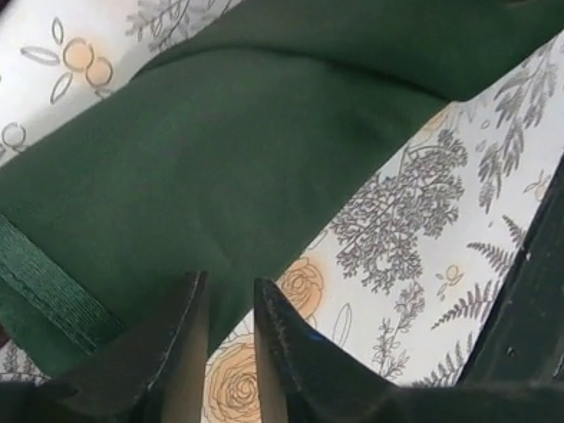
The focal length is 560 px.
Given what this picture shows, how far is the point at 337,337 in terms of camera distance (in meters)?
0.24

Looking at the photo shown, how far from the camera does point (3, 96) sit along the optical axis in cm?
15.8

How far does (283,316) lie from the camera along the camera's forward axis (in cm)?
11.0

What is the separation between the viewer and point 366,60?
0.622 feet

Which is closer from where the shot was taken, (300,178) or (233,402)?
(300,178)

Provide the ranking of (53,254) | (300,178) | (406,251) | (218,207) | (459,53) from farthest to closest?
(406,251) → (459,53) → (300,178) → (218,207) → (53,254)

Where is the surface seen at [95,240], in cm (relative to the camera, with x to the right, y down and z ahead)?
(-4.7, 0.7, 13.8)

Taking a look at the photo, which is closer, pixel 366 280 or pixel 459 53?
pixel 459 53

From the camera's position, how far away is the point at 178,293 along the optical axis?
126mm

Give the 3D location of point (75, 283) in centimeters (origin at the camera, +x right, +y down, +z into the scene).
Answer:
(-5.0, 1.7, 13.3)

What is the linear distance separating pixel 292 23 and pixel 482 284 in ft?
0.58

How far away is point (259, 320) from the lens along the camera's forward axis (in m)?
0.12

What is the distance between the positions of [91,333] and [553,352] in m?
0.28

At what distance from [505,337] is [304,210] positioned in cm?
17.6

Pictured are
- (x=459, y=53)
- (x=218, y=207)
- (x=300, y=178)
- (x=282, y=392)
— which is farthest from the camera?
(x=459, y=53)

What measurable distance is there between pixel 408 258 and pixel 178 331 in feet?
0.57

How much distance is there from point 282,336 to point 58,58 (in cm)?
11.7

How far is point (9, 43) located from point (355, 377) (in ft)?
0.45

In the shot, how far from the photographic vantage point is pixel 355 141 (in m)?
0.20

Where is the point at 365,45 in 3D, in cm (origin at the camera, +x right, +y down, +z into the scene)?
(2.7, -5.4, 18.5)

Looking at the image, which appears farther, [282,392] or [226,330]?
[226,330]

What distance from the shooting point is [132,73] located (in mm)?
179

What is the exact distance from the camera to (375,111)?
0.20m
